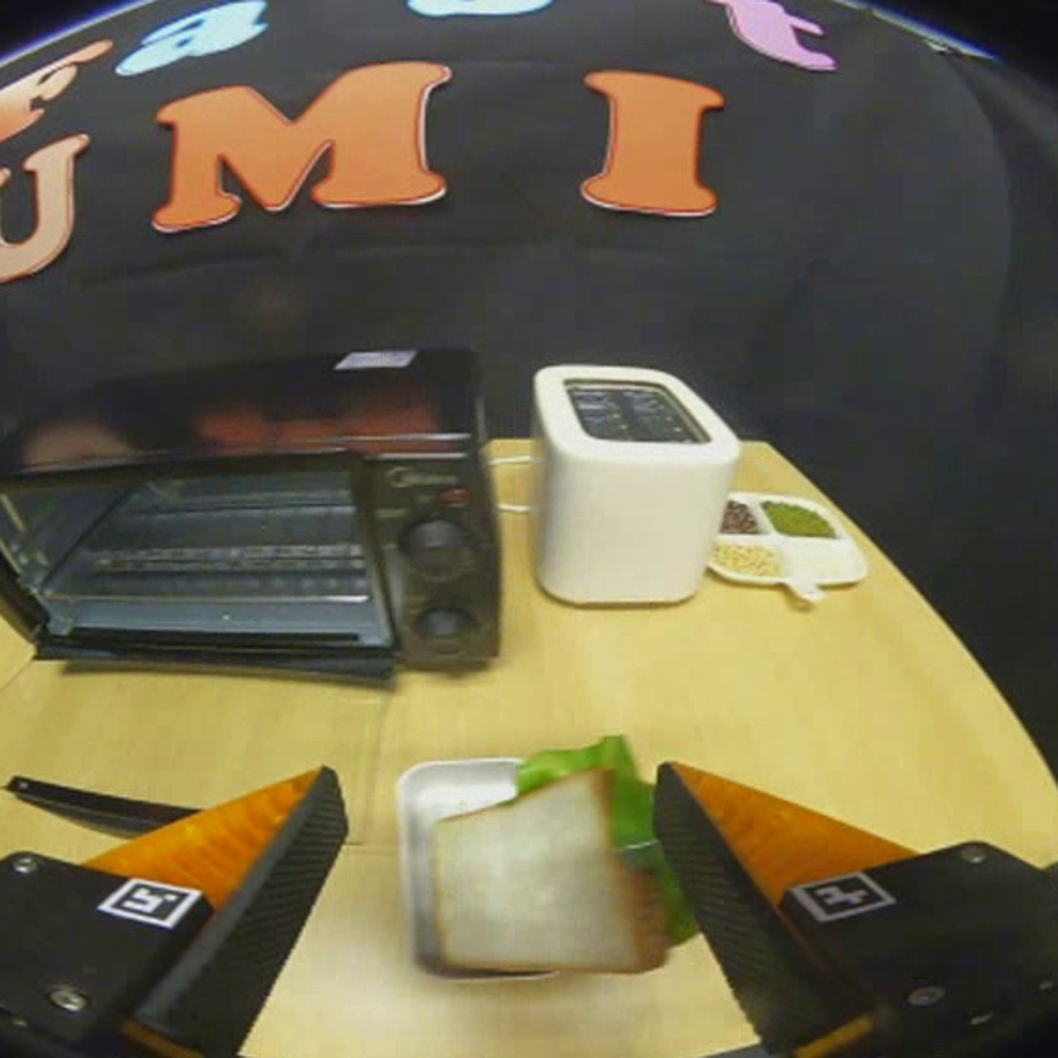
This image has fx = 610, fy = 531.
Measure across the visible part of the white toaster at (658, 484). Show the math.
Physical size ≈ 12.6 cm
Edge pixels: (536, 483), (732, 486)
Size in the image = √((732 - 536)² + (486 - 483)²) = 196 px
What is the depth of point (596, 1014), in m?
0.205
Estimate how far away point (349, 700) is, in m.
0.371
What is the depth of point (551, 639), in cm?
41.7
